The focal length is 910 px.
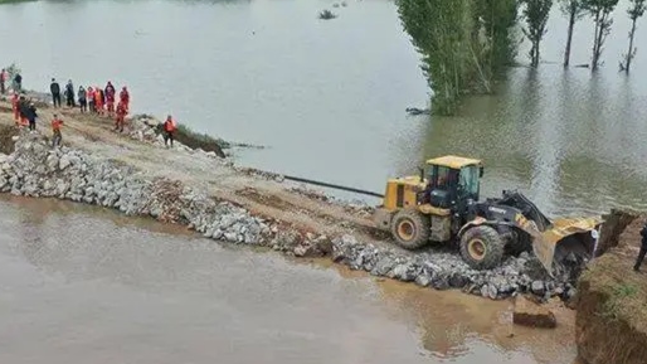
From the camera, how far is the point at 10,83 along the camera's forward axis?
133 ft

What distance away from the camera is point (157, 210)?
22354 mm

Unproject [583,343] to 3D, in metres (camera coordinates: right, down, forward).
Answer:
(4.12, 2.59, 15.04)

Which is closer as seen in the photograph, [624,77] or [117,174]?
[117,174]

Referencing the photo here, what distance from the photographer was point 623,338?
46.6ft

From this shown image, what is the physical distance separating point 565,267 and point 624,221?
5.37 ft

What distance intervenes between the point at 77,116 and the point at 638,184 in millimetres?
17532

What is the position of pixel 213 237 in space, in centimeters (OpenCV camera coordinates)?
(-255, 128, 2096)

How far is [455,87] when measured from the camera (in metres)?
39.2

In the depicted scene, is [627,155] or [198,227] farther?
[627,155]

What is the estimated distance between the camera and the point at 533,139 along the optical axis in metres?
34.3

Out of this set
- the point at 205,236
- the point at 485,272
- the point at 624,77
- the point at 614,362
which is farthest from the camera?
the point at 624,77

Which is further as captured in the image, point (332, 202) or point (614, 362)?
point (332, 202)

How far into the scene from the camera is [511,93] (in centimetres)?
4472

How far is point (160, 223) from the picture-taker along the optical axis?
2218cm

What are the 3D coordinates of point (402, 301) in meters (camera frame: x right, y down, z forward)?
(1.48, 2.28, 17.51)

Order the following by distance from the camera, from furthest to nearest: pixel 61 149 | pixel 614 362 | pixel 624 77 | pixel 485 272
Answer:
pixel 624 77
pixel 61 149
pixel 485 272
pixel 614 362

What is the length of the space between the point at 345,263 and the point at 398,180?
2.09 metres

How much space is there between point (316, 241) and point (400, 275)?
2.26m

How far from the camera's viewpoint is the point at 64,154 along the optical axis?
2505cm

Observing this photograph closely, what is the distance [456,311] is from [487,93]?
2847 centimetres

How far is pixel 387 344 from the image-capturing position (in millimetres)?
15836

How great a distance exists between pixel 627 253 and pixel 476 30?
28758 mm
